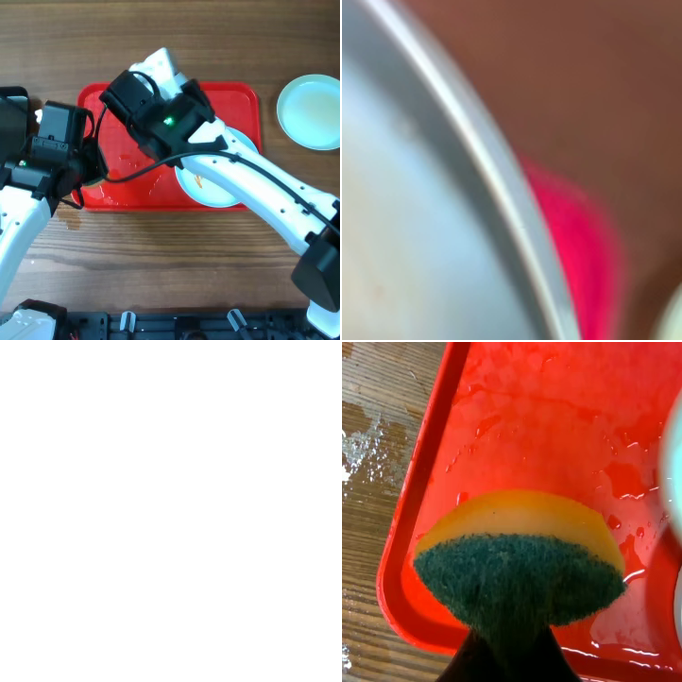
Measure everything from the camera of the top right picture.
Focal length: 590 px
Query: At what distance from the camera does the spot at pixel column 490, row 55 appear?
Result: Around 35.4 centimetres.
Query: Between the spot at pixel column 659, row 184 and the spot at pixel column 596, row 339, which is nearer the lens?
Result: The spot at pixel column 596, row 339.
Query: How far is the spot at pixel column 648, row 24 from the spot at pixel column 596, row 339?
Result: Around 23.5 centimetres.
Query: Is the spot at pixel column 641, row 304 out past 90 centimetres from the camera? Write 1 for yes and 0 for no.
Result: 0
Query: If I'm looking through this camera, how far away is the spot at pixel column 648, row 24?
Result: Around 43.4 centimetres.
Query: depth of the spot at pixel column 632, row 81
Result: Around 41.1 centimetres.
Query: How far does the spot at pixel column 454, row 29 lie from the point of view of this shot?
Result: Around 34.6 centimetres.
